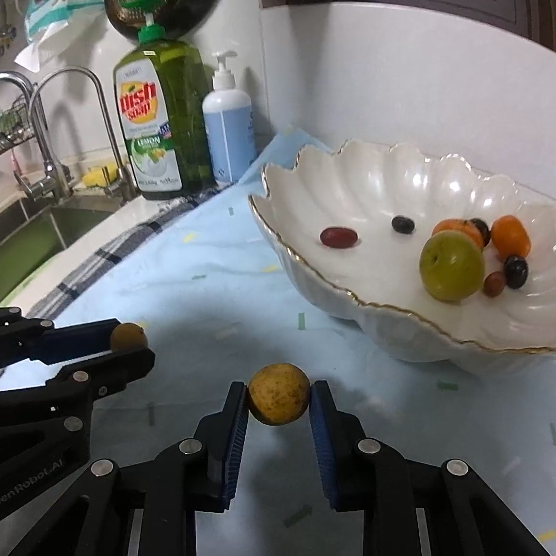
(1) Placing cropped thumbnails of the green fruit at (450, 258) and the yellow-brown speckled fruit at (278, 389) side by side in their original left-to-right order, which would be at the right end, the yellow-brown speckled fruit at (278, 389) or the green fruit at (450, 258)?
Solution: the green fruit
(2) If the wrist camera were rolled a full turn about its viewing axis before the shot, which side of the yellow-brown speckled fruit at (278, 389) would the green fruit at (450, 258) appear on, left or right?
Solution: right
